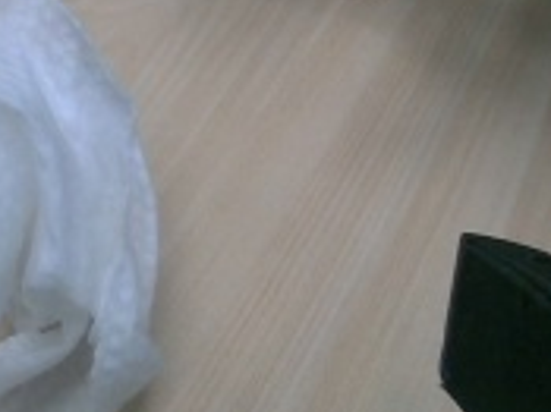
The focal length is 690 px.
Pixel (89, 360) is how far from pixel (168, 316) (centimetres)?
2.4 centimetres.
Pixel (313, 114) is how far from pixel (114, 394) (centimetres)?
12.0 centimetres.
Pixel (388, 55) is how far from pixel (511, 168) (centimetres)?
5.5 centimetres.
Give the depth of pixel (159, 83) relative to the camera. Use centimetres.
20.5 centimetres.
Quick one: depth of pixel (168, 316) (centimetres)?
16.5 centimetres.
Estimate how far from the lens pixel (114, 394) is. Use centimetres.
13.2 centimetres.
